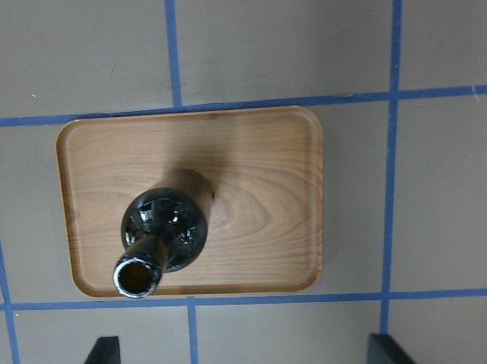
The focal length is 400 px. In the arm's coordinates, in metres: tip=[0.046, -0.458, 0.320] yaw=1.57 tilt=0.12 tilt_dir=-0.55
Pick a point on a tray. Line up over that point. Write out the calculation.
Tray: pixel (258, 155)
Spot straight below the gripper: (237, 191)
Error right in the image ≈ 0.024 m
Error up in the image ≈ 0.043 m
Image right, in the arm's axes = (cos(yaw), sin(yaw)) = (cos(1.57), sin(1.57)) = (0.001, 1.000)
Image up, in the arm's axes = (-sin(yaw), cos(yaw)) = (-1.000, 0.001)
Move = error right × image right + error up × image up = 0.024 × (0.001, 1.000) + 0.043 × (-1.000, 0.001) = (-0.043, 0.024) m
New position = tip + move = (0.046, -0.458) + (-0.043, 0.024) = (0.003, -0.434) m
Length of the move = √((-0.043)² + 0.024²) = 0.049 m
Already lined up (within 0.02 m)? 0.049 ≥ 0.02, so no
